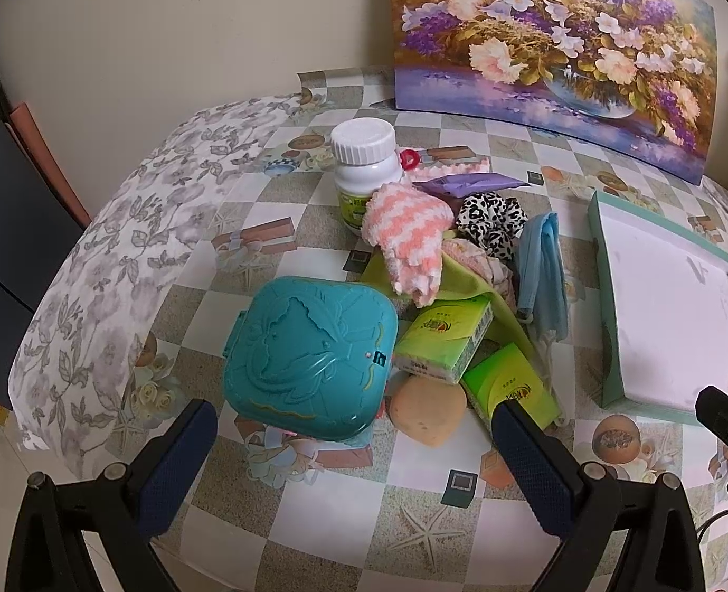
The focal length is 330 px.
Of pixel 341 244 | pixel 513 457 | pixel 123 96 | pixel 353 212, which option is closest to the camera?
pixel 513 457

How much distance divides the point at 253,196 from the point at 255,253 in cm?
9.7

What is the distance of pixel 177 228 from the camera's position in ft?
1.145

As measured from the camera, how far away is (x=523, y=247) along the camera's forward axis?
0.218m

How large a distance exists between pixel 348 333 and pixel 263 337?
0.140 ft

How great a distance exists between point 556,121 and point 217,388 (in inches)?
22.16

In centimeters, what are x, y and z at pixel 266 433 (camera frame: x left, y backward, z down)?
(7.0, -21.4, 10.0)

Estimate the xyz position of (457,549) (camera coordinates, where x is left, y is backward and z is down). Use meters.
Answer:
(-0.063, -0.156, 0.162)

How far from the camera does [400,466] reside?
0.635 feet

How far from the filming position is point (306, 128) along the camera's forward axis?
446 millimetres

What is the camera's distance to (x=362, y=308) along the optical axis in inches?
6.38

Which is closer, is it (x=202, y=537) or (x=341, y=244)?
(x=202, y=537)

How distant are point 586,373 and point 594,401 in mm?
24

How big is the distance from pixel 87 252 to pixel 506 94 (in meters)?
0.687

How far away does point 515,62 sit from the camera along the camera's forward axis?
0.346m

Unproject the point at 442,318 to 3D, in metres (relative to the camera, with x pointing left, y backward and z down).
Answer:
(-0.053, -0.214, 0.015)

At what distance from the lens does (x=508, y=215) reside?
272mm

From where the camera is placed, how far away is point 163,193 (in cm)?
40.9

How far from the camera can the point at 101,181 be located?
34.15 inches

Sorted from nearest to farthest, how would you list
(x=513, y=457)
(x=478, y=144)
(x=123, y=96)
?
(x=513, y=457), (x=478, y=144), (x=123, y=96)

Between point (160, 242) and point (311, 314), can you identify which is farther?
point (160, 242)

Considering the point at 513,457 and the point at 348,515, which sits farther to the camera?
the point at 348,515

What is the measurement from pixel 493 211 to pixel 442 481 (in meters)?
0.220
